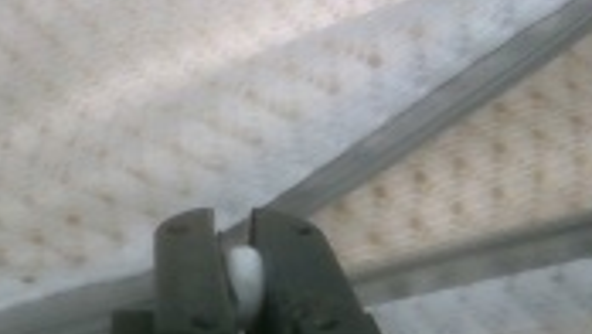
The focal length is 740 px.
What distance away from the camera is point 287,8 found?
134mm

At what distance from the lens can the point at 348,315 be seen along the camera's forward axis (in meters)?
0.08

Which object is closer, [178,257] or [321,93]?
[178,257]

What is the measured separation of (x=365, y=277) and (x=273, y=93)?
3.3 centimetres

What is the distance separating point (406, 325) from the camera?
0.11 meters

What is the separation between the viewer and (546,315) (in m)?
0.11

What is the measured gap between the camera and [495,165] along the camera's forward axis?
115mm

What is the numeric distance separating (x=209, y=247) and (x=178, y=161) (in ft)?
0.10

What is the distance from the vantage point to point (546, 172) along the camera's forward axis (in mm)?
119

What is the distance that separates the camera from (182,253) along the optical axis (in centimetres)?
8.8

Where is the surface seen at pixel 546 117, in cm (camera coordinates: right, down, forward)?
(4.0, -0.8, 13.2)

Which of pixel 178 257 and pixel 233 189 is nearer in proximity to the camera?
pixel 178 257

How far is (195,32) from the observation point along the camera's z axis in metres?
0.13

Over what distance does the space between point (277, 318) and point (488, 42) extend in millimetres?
59

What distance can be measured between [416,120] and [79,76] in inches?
2.27

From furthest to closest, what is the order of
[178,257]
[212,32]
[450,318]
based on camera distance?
[212,32]
[450,318]
[178,257]

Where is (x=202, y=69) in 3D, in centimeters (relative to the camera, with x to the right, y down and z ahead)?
(-1.7, -1.7, 12.9)

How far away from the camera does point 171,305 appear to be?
0.255 ft

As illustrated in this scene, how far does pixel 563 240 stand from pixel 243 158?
0.05m

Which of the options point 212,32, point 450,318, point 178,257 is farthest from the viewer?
point 212,32

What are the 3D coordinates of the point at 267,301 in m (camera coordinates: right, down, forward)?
(-0.003, 0.015, 0.085)
